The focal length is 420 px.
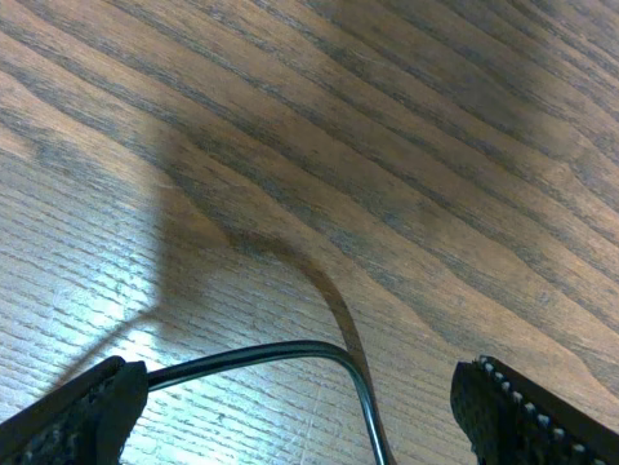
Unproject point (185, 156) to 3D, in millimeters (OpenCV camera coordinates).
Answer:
(-37, -22, 122)

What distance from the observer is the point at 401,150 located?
0.427 feet

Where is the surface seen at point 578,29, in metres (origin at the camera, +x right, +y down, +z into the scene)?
(0.084, -0.064, 0.131)

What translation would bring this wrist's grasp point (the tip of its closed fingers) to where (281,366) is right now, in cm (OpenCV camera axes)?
(-0.7, 1.0, 4.1)

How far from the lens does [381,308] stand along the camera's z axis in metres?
0.137

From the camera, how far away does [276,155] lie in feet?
0.412

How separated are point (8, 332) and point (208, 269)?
6.3 centimetres

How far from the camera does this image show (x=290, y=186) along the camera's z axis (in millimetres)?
128

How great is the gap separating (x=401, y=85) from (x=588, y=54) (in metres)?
0.062

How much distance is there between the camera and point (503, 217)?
0.138m

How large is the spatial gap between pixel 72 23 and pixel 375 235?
4.17 inches

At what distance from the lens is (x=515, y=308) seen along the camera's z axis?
0.143m

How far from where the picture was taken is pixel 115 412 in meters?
0.085

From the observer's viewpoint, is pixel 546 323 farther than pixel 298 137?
Yes

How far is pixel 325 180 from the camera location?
0.128 m

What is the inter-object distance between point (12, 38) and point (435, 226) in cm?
13.4

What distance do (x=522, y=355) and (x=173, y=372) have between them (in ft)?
0.389

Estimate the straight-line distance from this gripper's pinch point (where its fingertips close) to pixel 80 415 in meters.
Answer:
0.044

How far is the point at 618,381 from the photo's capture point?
0.154 metres

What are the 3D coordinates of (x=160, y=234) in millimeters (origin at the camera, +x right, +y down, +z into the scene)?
(-45, 1, 125)

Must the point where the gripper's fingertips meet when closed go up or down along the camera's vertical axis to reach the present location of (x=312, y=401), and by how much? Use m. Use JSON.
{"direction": "down", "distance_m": 0.022}

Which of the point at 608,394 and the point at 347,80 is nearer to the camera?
the point at 347,80

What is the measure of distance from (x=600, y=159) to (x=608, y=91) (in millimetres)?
22

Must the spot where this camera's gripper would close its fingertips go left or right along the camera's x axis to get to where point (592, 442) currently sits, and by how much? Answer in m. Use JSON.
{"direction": "right", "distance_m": 0.045}

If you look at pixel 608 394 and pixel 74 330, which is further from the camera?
pixel 608 394
